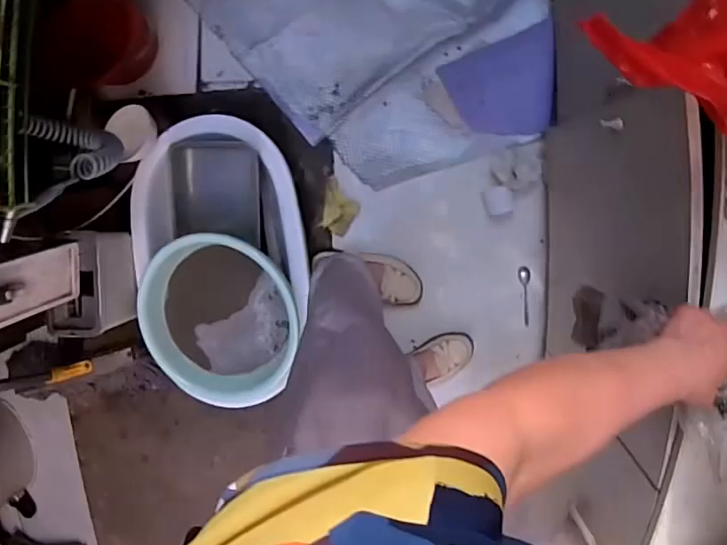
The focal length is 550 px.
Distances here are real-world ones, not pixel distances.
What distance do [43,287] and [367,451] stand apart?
0.86 m

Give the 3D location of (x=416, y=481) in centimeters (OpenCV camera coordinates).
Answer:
(2.4, 8.9, 22.2)

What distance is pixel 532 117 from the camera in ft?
3.65

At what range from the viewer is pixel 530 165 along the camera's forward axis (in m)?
1.09

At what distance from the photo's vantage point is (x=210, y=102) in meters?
1.16

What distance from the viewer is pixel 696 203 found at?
0.51 m

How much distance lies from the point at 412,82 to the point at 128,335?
0.83 metres

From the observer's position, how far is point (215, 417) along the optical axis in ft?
4.21

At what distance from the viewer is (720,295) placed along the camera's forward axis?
1.607 feet

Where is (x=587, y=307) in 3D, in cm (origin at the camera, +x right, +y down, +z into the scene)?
(28.6, 3.7, 65.4)

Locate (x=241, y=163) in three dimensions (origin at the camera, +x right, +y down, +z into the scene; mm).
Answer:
(-241, -222, 1067)

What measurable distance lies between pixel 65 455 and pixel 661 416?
4.384ft

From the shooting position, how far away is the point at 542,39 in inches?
41.82

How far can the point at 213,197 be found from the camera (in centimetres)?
111.4

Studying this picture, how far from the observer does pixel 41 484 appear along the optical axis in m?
1.23

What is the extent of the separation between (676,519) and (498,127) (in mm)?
856
